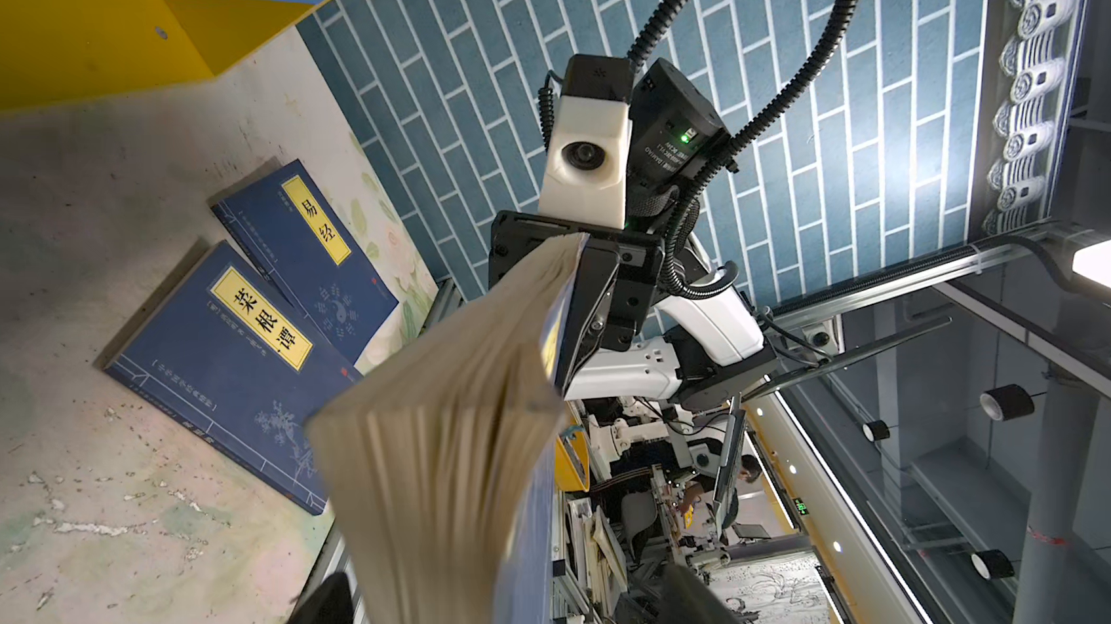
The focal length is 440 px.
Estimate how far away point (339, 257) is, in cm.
49.5
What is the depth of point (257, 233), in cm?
40.2
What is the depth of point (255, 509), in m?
0.33
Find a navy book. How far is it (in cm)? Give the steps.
Pixel: (228, 359)
Endpoints: (210, 443), (299, 315)
Size in the image = √((299 − 210)² + (443 − 315)²) = 156 px
True size ≈ 12.9 cm
Distance = focal length × true size ÷ size in the image = 440 × 12.9 ÷ 156 = 36.4 cm
